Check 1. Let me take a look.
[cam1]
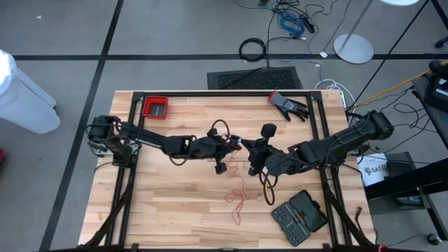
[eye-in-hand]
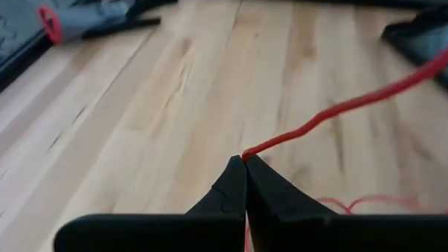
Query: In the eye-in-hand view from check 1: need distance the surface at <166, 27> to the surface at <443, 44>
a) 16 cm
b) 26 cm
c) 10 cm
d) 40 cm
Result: d
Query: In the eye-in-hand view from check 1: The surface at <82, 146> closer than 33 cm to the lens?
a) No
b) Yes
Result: b
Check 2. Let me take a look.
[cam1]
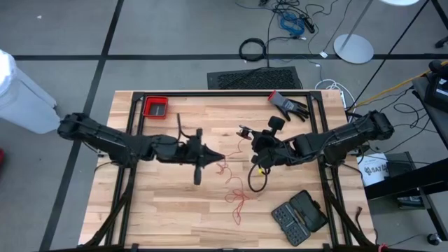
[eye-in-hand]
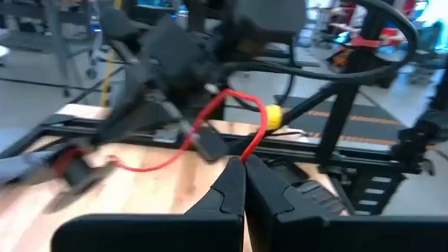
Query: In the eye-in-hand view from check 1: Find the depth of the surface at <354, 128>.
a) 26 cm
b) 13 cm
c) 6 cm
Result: a
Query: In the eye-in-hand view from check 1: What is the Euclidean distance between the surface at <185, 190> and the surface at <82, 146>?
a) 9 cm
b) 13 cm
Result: b
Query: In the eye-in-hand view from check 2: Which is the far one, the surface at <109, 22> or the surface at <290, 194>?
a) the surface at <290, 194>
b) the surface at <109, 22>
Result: b
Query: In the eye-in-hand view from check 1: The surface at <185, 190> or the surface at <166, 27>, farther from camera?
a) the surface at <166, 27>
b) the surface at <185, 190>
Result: a
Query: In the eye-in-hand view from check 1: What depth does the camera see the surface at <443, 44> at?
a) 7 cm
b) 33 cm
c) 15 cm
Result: b
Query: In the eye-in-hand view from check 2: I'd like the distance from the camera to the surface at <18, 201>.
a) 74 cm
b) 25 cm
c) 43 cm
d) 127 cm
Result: c
